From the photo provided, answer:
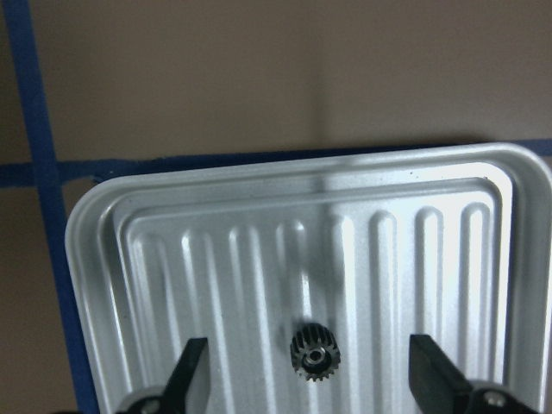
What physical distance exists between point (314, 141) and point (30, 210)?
12.2 cm

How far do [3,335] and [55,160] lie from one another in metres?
0.086

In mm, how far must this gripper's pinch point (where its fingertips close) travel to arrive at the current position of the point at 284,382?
40

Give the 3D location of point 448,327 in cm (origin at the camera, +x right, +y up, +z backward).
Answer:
(7.9, -5.6, -18.6)

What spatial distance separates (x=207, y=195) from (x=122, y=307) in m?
0.063

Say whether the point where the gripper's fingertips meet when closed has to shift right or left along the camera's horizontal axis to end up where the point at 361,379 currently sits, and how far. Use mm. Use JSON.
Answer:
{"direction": "right", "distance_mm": 28}

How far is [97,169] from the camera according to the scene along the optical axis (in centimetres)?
16.6

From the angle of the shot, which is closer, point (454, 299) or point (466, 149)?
point (466, 149)

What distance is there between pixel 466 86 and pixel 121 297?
171mm

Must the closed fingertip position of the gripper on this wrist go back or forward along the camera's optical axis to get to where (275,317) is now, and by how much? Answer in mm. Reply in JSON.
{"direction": "forward", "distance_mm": 22}

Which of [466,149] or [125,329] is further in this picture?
[125,329]

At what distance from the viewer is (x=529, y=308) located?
0.184 meters

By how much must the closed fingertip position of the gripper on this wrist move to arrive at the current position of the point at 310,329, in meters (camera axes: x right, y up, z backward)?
(0.003, 0.003, -0.020)

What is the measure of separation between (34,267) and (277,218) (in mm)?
108

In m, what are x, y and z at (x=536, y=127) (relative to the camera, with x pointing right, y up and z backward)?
(0.109, 0.034, -0.168)

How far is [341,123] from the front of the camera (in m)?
0.165

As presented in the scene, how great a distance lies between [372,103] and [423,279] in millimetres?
81

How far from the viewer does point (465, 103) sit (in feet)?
0.542

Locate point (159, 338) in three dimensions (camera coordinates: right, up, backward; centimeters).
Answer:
(-5.3, -6.0, -18.2)

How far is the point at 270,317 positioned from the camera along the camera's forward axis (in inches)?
7.16

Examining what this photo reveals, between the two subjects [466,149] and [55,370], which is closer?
[466,149]

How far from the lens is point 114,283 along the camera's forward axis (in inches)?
6.84

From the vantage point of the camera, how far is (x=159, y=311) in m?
0.179

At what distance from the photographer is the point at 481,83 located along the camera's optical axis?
0.164 m

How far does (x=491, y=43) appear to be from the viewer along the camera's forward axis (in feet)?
0.526
